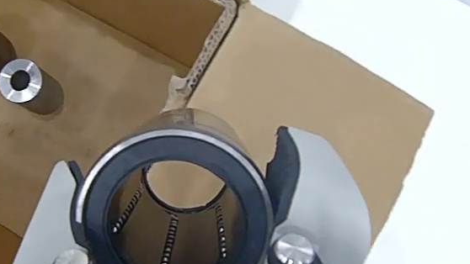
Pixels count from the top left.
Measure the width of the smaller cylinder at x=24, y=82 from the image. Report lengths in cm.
Measured across, the smaller cylinder at x=24, y=82 comes to 3.4 cm.
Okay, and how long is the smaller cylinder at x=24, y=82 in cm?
The estimate for the length of the smaller cylinder at x=24, y=82 is 5.7 cm.
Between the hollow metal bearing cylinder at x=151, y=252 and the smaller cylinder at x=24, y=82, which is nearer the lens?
Of the smaller cylinder at x=24, y=82 and the hollow metal bearing cylinder at x=151, y=252, nearest the camera position is the hollow metal bearing cylinder.
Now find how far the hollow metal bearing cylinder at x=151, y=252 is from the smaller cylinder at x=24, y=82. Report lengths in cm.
The distance separating the smaller cylinder at x=24, y=82 and the hollow metal bearing cylinder at x=151, y=252 is roughly 28.6 cm.
